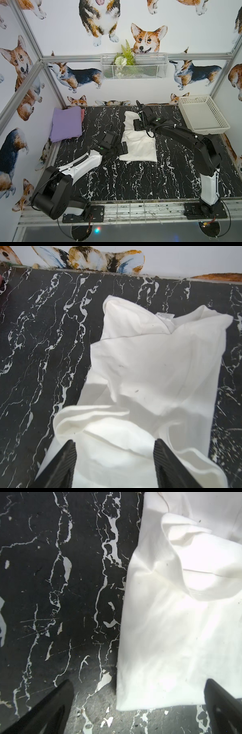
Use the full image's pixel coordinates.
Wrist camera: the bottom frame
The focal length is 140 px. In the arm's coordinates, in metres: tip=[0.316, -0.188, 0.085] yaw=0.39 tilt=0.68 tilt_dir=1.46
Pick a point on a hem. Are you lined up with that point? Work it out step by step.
Hem: pixel (159, 697)
Going straight down, the gripper lands at: (120, 665)
Offset right in the image ≈ 0.047 m
Offset up in the image ≈ -0.038 m
Image right, in the arm's axes = (cos(yaw), sin(yaw)) = (cos(0.39), sin(0.39)) = (0.925, 0.380)
Image up, in the arm's axes = (-sin(yaw), cos(yaw)) = (-0.380, 0.925)
Move = offset right * image right + offset up * image up = 0.047 * (0.925, 0.380) + (-0.038) * (-0.380, 0.925) = (0.058, -0.017) m
Target = tip + move = (0.316, -0.188) + (0.058, -0.017) = (0.374, -0.205) m
Length of the move = sqrt(0.058^2 + (-0.017)^2) = 0.060 m
Lined up (within 0.02 m)? 0.060 >= 0.02, so no
